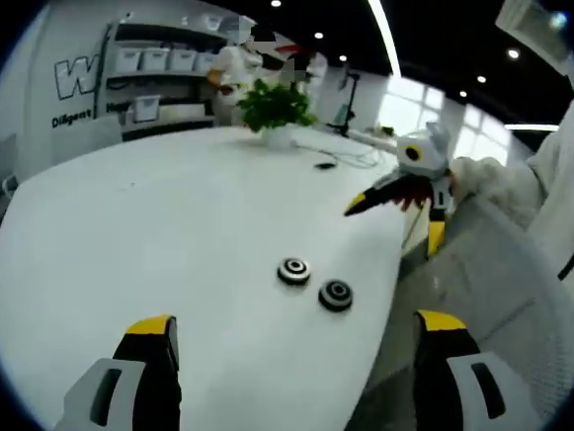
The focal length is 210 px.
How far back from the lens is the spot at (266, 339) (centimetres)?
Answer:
18.7
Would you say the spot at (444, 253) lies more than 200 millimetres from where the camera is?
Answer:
yep
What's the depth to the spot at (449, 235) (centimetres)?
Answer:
28.5
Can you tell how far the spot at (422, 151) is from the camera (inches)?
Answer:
9.2
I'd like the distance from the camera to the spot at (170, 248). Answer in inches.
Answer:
10.7
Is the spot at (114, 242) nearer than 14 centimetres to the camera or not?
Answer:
nope
